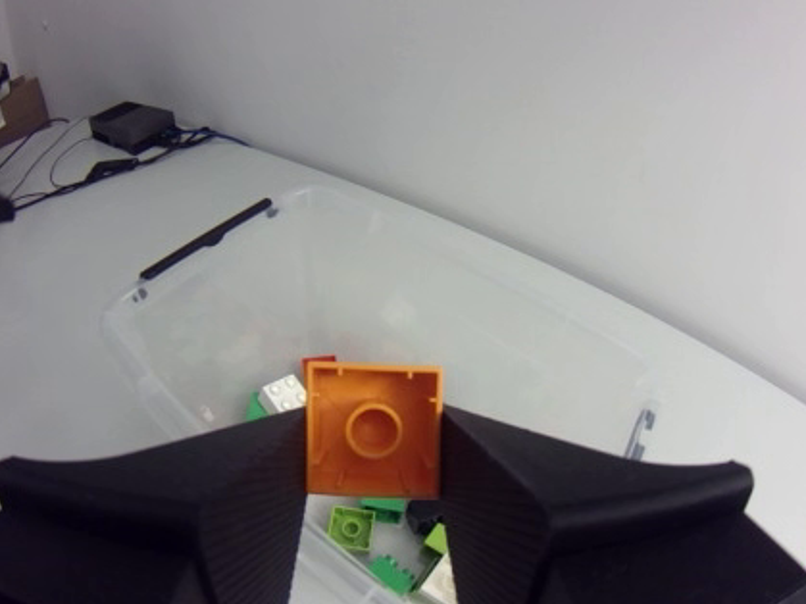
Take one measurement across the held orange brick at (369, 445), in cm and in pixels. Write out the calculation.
Physical size ≈ 3.1 cm
Opposite edges: (367, 495), (374, 364)
Apparent size = √((374 - 367)² + (495 - 364)²) = 131 px
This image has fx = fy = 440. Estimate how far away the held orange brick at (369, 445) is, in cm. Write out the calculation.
Depth = focal length × physical size / apparent size = 440 × 3.1 / 131 = 10.4 cm
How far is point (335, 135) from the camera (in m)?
0.653
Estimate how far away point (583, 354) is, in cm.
23.5
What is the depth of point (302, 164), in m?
0.730
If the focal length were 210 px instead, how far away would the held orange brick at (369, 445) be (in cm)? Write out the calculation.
Depth = focal length × physical size / apparent size = 210 × 3.1 / 131 = 5.0 cm
